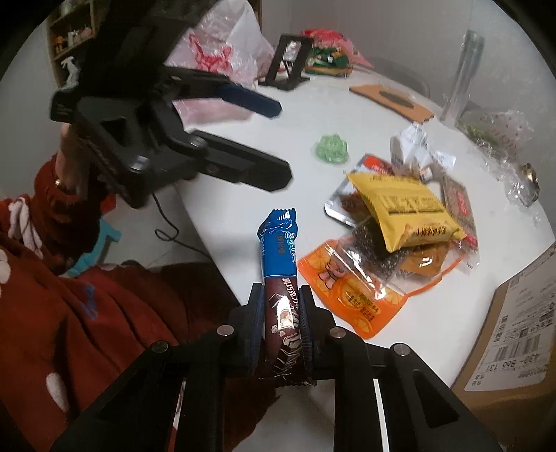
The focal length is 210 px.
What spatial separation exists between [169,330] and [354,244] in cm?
27.5

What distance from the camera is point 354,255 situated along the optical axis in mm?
136

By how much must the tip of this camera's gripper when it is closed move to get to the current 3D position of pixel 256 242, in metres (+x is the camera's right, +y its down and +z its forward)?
(-0.017, -0.032, 0.034)

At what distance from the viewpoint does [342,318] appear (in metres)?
0.128

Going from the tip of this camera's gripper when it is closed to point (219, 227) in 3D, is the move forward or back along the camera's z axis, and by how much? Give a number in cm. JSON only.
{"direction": "forward", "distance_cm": 4.2}

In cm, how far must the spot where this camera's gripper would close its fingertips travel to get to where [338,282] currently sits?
4.0

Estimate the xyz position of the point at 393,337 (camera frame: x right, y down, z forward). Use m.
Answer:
(0.081, 0.070, 0.122)

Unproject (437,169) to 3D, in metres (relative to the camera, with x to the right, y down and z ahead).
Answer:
(0.192, -0.082, 0.195)

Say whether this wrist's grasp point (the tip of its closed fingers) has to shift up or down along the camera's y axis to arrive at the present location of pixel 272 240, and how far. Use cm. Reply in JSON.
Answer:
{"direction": "up", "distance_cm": 3.4}

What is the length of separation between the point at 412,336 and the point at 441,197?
176 millimetres

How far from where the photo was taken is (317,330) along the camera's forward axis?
80mm

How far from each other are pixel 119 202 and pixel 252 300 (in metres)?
1.585

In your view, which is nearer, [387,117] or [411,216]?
[411,216]

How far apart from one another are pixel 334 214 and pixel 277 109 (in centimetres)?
10.6

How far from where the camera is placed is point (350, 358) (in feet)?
0.199

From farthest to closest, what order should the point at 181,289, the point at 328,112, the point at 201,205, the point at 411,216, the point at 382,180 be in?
1. the point at 181,289
2. the point at 328,112
3. the point at 201,205
4. the point at 382,180
5. the point at 411,216

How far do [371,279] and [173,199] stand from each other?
1280 millimetres

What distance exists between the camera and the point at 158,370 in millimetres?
53

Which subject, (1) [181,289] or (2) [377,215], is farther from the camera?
(1) [181,289]

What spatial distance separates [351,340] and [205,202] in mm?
163

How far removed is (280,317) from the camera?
4.01 inches

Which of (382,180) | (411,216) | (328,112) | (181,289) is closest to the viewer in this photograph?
(411,216)

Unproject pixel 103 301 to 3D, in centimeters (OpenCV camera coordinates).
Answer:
(-22.3, 8.3, 20.0)

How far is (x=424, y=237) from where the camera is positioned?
125mm

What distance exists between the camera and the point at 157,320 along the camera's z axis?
25.8 cm

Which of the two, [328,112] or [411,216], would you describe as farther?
[328,112]

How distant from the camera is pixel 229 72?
22.1 cm
